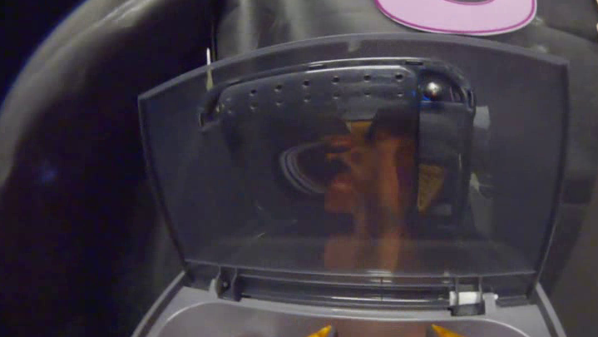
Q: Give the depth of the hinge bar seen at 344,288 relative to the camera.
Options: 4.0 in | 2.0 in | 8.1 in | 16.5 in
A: 8.1 in
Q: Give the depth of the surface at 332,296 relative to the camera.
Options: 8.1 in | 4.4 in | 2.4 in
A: 8.1 in
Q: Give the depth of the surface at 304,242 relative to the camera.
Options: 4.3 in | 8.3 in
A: 8.3 in
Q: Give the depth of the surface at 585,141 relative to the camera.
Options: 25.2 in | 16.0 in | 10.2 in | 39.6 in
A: 10.2 in
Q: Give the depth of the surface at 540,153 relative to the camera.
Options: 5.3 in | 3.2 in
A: 5.3 in
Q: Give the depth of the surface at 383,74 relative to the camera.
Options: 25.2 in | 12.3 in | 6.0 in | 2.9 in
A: 6.0 in
